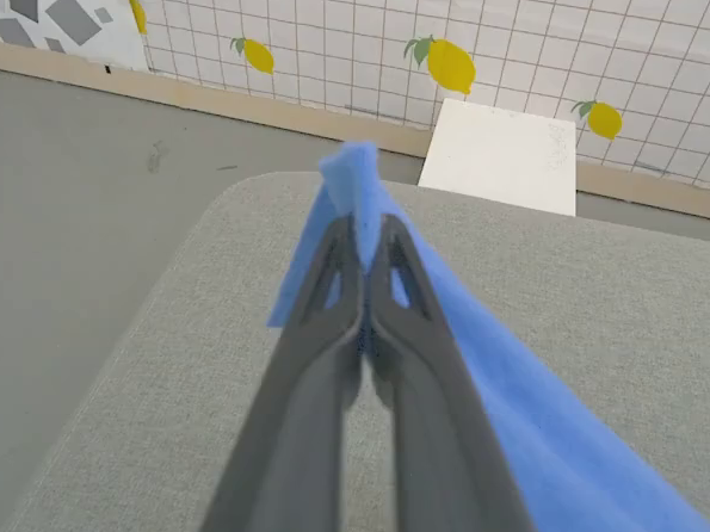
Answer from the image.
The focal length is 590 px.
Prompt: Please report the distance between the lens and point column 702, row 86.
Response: 86.1 cm

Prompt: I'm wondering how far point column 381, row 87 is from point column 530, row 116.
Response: 26.0 cm

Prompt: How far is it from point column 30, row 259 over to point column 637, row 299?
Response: 87.8 cm

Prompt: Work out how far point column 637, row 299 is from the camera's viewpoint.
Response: 43.3 cm

